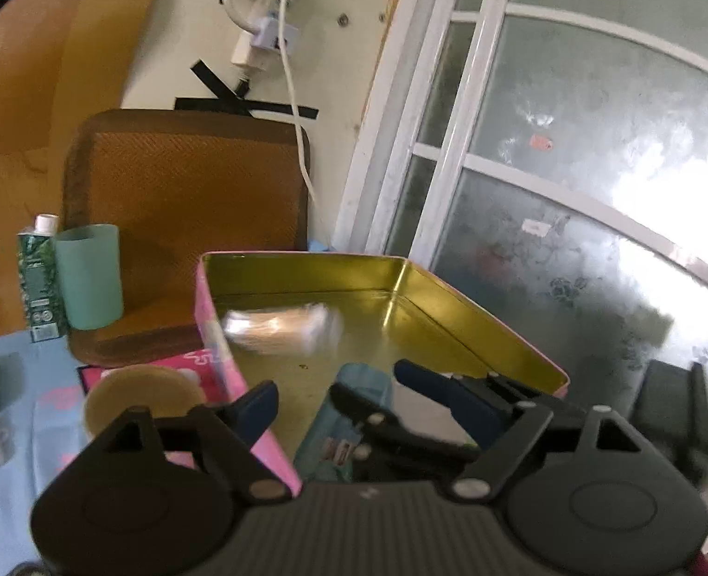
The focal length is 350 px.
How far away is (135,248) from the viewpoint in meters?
0.363

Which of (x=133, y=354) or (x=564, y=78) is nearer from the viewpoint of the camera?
(x=133, y=354)

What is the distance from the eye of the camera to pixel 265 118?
433 mm

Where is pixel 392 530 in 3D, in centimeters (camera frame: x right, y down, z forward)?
(0.6, 3.9, 4.6)

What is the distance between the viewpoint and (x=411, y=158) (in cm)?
55.9

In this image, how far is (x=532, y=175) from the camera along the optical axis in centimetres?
39.6

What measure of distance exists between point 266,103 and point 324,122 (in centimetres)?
11.8

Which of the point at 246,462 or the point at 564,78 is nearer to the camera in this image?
the point at 246,462

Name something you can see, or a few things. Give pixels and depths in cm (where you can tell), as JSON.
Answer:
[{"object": "frosted window", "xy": [569, 195]}, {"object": "teal cup", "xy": [89, 276], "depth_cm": 28.2}, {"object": "green carton", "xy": [38, 288]}, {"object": "blue tissue pack", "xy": [342, 418]}, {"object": "round tan lid", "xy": [143, 399]}, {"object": "brown woven cushion", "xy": [184, 204], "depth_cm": 39.0}]

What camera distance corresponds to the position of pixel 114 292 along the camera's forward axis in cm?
31.2

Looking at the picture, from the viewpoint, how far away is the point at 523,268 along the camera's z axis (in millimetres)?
430

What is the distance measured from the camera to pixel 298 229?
1.776 ft

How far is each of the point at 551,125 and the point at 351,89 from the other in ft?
1.070

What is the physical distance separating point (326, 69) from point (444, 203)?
282 millimetres

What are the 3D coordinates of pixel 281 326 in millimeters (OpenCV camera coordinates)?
(-80, 42, 372)

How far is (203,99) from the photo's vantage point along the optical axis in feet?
1.184

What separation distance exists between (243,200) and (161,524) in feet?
1.483
